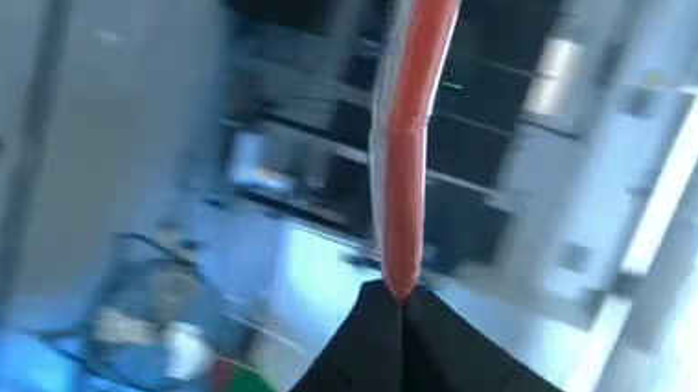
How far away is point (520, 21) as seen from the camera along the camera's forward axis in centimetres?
298.5

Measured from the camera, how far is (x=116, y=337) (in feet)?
7.37

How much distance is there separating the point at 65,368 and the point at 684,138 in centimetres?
306.2

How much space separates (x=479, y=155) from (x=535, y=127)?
0.32 m

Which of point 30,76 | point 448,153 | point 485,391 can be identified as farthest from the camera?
point 448,153

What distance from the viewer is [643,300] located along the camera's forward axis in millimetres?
3170

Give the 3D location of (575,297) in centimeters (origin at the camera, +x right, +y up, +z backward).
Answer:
(126.2, -56.5, -333.2)

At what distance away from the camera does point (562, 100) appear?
308.5cm

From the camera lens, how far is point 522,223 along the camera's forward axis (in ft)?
10.62

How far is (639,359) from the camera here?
10.461 feet

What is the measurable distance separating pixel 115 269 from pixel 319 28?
137.7cm

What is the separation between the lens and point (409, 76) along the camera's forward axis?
0.307ft

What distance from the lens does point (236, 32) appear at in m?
2.96

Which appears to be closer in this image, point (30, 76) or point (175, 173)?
point (30, 76)

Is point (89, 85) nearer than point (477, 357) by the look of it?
No

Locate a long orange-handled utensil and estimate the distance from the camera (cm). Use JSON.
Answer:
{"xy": [420, 63], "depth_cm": 9.3}

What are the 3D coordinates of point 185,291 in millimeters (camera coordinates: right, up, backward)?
(-693, -404, -2489)

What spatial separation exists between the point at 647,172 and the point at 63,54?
110.07 inches
